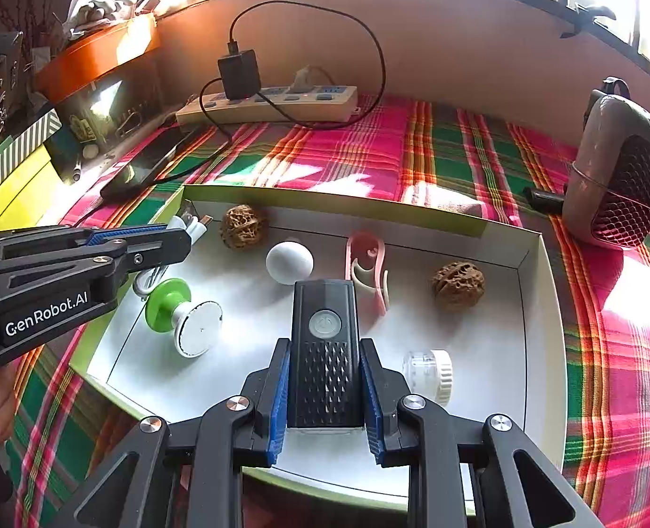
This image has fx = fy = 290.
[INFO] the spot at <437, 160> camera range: 253 mm.
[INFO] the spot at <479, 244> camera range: 159 mm.
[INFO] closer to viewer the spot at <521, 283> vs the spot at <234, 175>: The spot at <521, 283>.
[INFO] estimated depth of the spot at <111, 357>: 136 mm.
